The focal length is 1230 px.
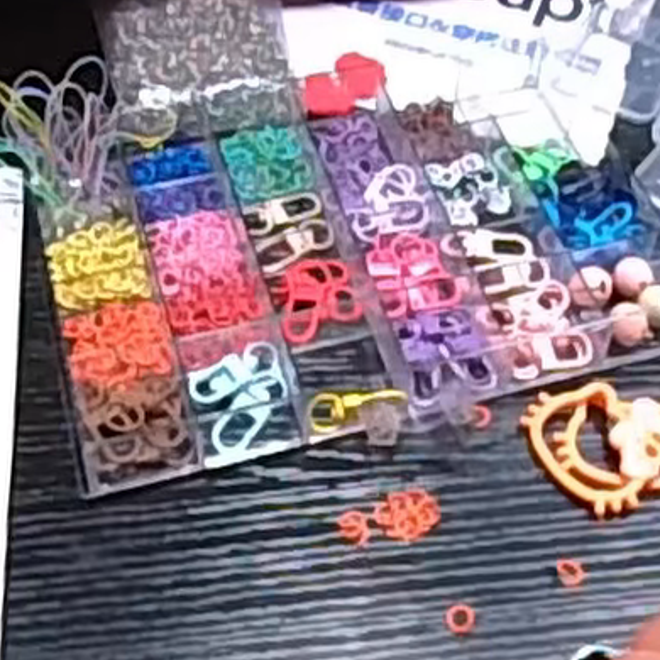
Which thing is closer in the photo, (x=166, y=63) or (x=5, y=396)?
(x=5, y=396)

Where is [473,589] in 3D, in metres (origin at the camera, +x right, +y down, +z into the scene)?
(0.042, 0.075, 0.364)

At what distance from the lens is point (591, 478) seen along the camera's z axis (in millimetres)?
384

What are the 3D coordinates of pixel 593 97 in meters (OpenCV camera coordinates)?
(0.105, -0.092, 0.486)

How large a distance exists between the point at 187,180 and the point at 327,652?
180 millimetres

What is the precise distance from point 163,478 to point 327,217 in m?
0.116

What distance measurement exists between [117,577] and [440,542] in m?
0.096

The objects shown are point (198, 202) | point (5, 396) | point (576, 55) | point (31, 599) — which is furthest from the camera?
point (576, 55)

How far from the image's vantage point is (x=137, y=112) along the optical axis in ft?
1.515

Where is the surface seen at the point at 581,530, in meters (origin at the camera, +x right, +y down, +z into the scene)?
(0.076, 0.060, 0.376)

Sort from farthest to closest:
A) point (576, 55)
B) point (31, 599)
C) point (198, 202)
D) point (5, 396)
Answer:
point (576, 55) > point (198, 202) > point (5, 396) > point (31, 599)

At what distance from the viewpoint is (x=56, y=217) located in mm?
434

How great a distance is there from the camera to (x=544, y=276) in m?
0.426

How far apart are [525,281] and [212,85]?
143 millimetres

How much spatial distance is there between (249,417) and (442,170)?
0.415ft

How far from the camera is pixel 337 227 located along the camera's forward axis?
0.437 metres

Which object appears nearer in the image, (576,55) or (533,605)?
(533,605)

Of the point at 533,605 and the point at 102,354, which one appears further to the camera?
the point at 102,354

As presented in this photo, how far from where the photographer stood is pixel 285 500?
379 millimetres

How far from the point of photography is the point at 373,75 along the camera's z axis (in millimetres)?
486

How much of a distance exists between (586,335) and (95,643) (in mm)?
184

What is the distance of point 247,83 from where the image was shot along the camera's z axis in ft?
1.541

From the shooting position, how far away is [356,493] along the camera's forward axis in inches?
14.98
